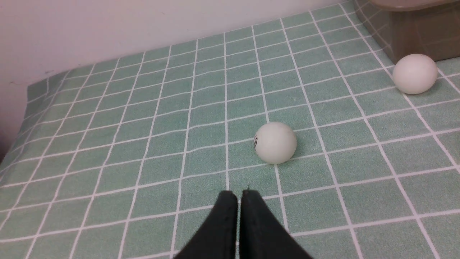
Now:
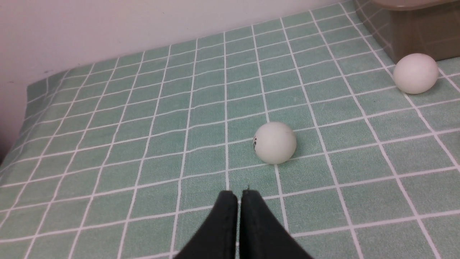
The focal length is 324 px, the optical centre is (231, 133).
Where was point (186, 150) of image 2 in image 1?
[186, 150]
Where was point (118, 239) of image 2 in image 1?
[119, 239]
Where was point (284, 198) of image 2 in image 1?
[283, 197]
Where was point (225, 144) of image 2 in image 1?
[225, 144]
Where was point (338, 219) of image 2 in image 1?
[337, 219]
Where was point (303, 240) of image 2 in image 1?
[303, 239]
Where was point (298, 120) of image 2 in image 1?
[298, 120]
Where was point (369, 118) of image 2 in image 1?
[368, 119]
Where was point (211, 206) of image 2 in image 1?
[211, 206]
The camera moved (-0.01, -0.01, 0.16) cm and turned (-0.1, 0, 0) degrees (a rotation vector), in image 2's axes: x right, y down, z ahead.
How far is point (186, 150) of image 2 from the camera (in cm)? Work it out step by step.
Match in image 1: (186, 150)
Lens distortion: small
Corrected for the turn = (186, 150) rotated by (0.1, 0, 0) degrees = (186, 149)
Parallax in y = 149 - 150 = -1 px, too small to triangulate
Depth by eye ≈ 35.0 cm
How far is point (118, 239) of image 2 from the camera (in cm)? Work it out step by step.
Match in image 1: (119, 239)
Lens distortion: small
Corrected for the turn = (119, 239) rotated by (0.1, 0, 0) degrees = (119, 238)
Parallax in x = 119 - 118 = 1 px, too small to triangulate
Depth by eye ≈ 28.7 cm
